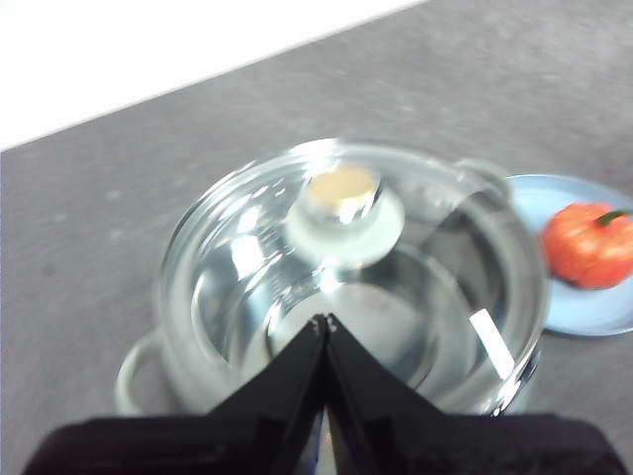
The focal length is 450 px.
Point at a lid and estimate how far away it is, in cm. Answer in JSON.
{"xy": [394, 239], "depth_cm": 25.2}
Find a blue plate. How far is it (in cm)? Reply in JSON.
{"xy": [600, 312], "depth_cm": 40.2}
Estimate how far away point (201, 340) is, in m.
0.267
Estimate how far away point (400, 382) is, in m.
0.090
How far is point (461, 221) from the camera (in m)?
0.336
